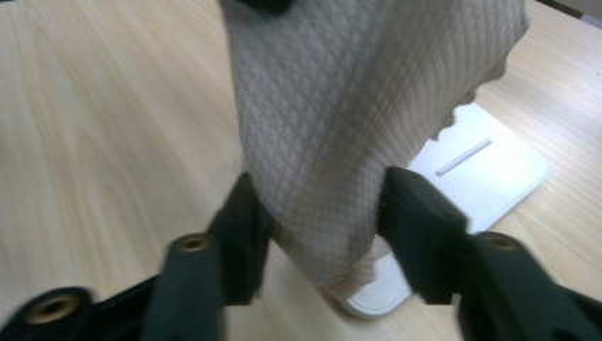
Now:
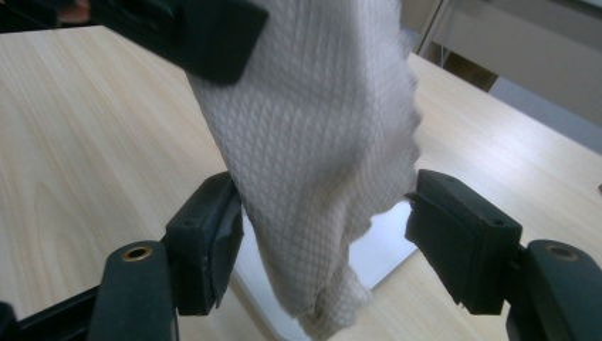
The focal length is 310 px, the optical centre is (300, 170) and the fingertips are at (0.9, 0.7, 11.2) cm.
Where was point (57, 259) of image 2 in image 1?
[102, 210]
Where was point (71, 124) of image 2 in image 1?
[110, 69]
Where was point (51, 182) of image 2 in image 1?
[93, 130]
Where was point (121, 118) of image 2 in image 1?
[160, 62]
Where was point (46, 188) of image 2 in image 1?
[88, 136]
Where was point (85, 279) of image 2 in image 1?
[131, 232]
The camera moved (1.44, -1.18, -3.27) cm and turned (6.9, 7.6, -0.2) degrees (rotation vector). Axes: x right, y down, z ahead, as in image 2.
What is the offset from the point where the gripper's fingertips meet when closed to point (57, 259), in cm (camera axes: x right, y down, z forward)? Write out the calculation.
Match in image 1: (102, 210)
Lens distortion: small
With the camera's turn undone = (102, 210) rotated by (-6.9, -7.6, 0.2) degrees = (32, 254)
Parallax in x = 32 - 57 = -25 px
Pixels from centre = 32 - 300 = -268 px
Depth = (focal length * move right - pixels from centre * move ahead) / parallax = (310 * 1.44 - (-268) * (-3.27)) / (-25) = (446.4 - 876.36) / (-25) = -429.96 / (-25) = 17.2 cm
Right of the camera: about -13.7 cm
Down from the camera: about 5.0 cm
Offset = (right, down, depth) - fingertips = (-13.7, 5.0, 17.2) - (0.9, 0.7, 11.2) = (-14.6, 4.3, 6.0) cm
Between the fingers? no
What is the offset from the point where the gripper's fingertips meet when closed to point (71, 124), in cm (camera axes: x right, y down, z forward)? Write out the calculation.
Match in image 1: (110, 69)
Lens distortion: small
With the camera's turn undone = (110, 69) rotated by (-6.9, -7.6, 0.2) degrees = (56, 101)
Parallax in y = 101 - 124 = -23 px
Pixels from centre = 101 - 170 = -69 px
Depth = (focal length * move down - pixels from centre * move ahead) / parallax = (310 * (-1.18) - (-69) * (-3.27)) / (-23) = (-365.8 - 225.63) / (-23) = -591.43 / (-23) = 25.7 cm
Right of the camera: about -19.2 cm
Down from the camera: about -3.9 cm
Offset = (right, down, depth) - fingertips = (-19.2, -3.9, 25.7) - (0.9, 0.7, 11.2) = (-20.1, -4.6, 14.5) cm
Between the fingers? no
